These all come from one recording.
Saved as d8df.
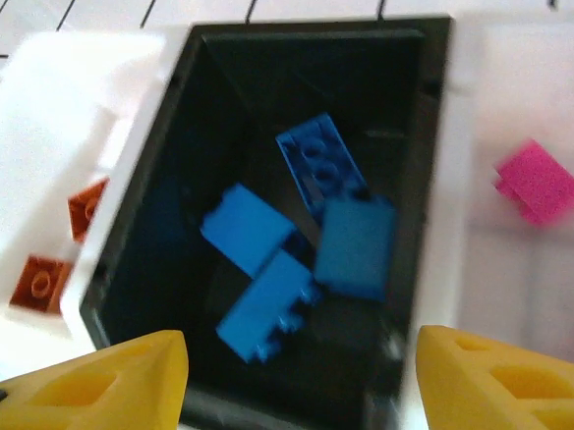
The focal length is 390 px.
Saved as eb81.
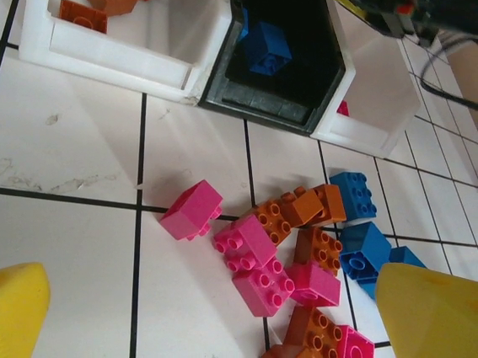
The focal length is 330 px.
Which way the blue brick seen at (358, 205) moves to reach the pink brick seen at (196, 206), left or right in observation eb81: left.
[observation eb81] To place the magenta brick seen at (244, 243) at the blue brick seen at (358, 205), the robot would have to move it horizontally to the right in the image.
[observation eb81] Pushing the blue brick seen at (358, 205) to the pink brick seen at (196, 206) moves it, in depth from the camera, closer
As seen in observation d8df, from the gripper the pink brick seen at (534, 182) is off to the right.
